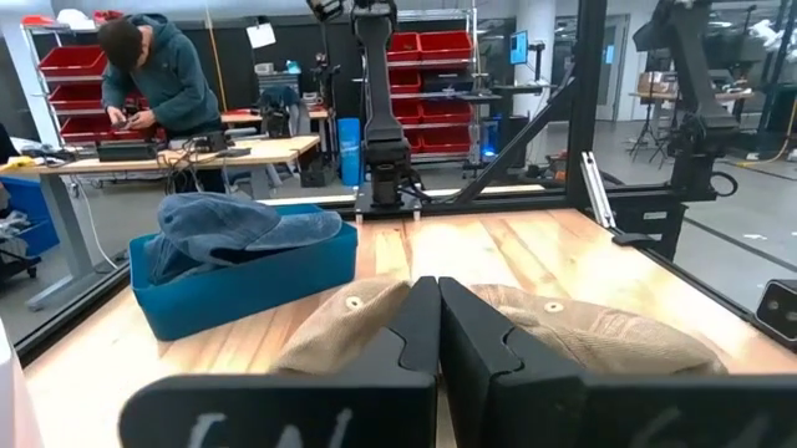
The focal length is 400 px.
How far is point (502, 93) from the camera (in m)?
4.167
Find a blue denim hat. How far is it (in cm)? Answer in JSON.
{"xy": [219, 228], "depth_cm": 44.1}
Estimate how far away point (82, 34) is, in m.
4.606
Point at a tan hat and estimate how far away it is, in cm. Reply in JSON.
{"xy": [615, 341], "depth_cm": 15.5}
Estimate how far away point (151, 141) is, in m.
2.282
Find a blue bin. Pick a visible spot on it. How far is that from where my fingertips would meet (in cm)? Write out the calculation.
Where the fingertips would meet: pixel (439, 298), depth ≈ 11.0 cm
Blue bin: pixel (187, 305), depth ≈ 41.7 cm
Ahead = object depth - fingertip depth = 41.7 - 11.0 = 30.7 cm
Right of the fingertips ≈ -23.3 cm
Down from the fingertips ≈ 6.2 cm
Distance = √(ahead² + right² + down²) = √(30.7² + (-23.3)² + 6.2²) = 39.0 cm
